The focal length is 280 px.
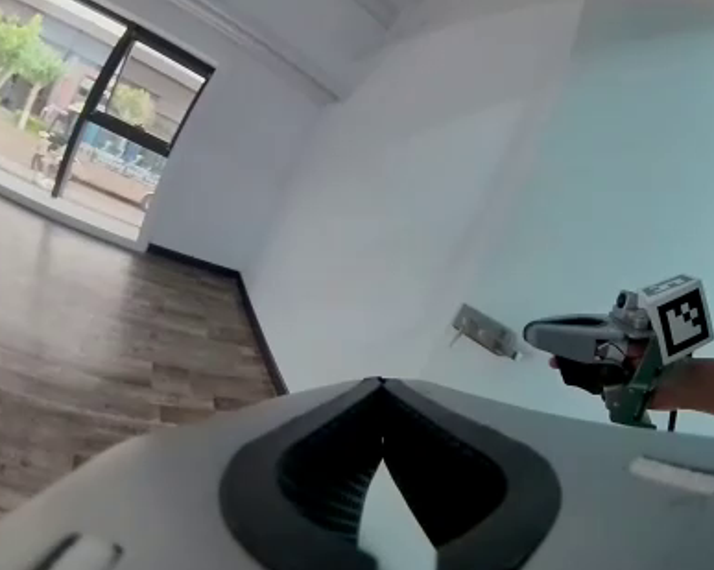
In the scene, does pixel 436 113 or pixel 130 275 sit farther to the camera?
pixel 130 275

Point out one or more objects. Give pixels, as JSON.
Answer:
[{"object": "handle", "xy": [486, 329]}]

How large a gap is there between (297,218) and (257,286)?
0.700 m

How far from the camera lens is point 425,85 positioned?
1.285 m

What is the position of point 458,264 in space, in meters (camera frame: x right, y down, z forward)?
(0.328, -0.062, 0.864)

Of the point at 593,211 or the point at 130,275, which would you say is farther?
the point at 130,275

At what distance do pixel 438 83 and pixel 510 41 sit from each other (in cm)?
43.1

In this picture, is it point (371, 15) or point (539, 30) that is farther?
point (371, 15)

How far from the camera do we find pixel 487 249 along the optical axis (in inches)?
31.07

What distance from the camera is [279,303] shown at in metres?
1.868

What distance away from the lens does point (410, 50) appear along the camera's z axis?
5.083 ft

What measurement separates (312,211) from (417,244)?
3.486 ft

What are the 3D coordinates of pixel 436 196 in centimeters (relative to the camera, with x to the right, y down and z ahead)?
(30.9, -34.5, 102.0)

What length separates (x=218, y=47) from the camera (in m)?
1.769

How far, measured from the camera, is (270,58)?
196.3 cm

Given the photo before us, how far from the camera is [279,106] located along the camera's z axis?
223.1 cm

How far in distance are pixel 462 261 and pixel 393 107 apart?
1.175m

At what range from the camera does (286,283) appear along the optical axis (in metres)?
1.867
